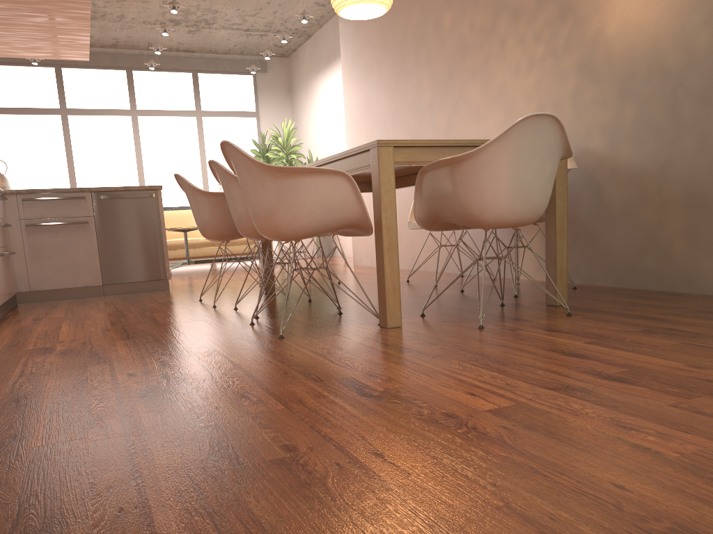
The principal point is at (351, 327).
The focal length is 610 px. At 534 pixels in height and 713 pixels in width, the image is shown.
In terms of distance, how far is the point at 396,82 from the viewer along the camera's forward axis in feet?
19.2

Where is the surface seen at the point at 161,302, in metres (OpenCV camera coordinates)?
(-1.35, -0.17, 4.37)

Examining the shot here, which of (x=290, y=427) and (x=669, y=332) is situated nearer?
(x=290, y=427)

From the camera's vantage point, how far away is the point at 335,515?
99 centimetres

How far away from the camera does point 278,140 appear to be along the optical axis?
30.0ft

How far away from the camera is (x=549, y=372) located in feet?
5.92

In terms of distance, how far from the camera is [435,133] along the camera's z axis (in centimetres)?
533

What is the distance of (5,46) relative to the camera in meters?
6.70

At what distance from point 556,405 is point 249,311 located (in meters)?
2.38

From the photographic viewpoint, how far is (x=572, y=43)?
3.79 meters

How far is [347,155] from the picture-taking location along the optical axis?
9.49 ft

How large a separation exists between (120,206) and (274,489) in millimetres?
4600

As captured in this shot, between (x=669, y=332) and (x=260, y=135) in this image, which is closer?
(x=669, y=332)

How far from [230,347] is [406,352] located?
75 centimetres

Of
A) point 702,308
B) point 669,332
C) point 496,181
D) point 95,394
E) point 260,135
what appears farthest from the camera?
point 260,135

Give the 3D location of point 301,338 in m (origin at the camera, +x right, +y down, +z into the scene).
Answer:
(-0.22, 0.05, 2.62)

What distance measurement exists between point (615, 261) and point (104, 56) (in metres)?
8.77

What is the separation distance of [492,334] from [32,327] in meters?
2.60

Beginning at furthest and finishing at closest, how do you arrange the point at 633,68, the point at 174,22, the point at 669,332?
the point at 174,22
the point at 633,68
the point at 669,332

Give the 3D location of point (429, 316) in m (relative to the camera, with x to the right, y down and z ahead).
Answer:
(0.38, -0.05, 3.02)

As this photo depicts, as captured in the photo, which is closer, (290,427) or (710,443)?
(710,443)

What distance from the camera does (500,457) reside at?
46.9 inches

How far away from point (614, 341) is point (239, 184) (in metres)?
2.04
